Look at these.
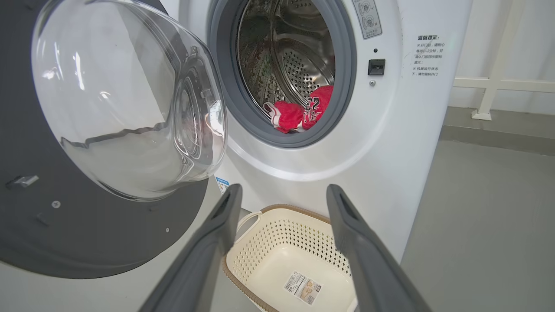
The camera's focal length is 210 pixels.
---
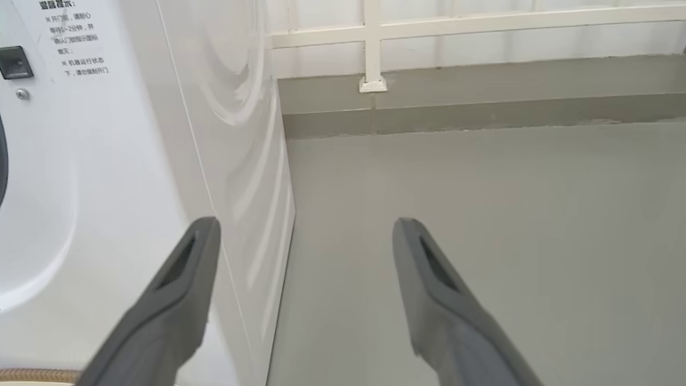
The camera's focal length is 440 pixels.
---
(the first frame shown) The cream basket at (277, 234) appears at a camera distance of 0.622 m.
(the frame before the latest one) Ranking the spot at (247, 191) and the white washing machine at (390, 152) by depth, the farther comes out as the spot at (247, 191).
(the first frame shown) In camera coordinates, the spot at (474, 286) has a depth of 0.468 m.
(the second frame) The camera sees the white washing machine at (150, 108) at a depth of 0.279 m.
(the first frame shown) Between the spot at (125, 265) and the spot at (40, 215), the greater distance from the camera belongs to the spot at (125, 265).
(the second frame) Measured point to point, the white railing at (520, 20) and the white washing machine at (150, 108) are 1.150 m apart.
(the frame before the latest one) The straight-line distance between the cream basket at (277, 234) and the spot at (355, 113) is 0.402 m.
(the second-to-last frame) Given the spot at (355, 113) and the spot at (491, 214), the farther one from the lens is the spot at (491, 214).
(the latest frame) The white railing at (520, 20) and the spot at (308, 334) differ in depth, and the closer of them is the spot at (308, 334).
